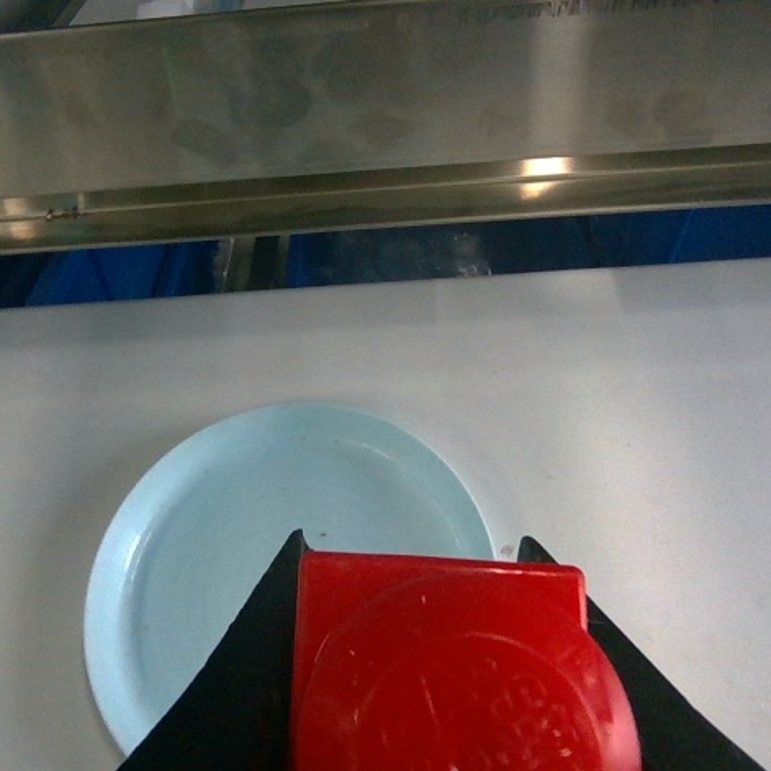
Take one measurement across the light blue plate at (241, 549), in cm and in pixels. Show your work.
True size ~ 18.0 cm
Endpoints: (84, 634), (430, 449)
Apparent size = sqrt((430 - 84)**2 + (634 - 449)**2) = 392 px
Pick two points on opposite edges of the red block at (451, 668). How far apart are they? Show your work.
True size ~ 3.2 cm
Endpoints: (293, 668), (613, 668)
Apparent size = 613 - 293 = 320 px
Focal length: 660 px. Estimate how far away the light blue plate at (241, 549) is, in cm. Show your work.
Distance from the camera = focal length * true size / apparent size = 660 * 18.0 / 392 = 30.3 cm
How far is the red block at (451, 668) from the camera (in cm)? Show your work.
Distance from the camera = focal length * true size / apparent size = 660 * 3.2 / 320 = 6.6 cm
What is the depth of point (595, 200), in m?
0.310
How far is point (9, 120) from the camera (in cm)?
27.0
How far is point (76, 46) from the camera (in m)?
0.247
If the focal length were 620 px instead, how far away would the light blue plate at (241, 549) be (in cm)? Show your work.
Distance from the camera = focal length * true size / apparent size = 620 * 18.0 / 392 = 28.5 cm
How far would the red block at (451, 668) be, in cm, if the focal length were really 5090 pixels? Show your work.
Distance from the camera = focal length * true size / apparent size = 5090 * 3.2 / 320 = 50.9 cm
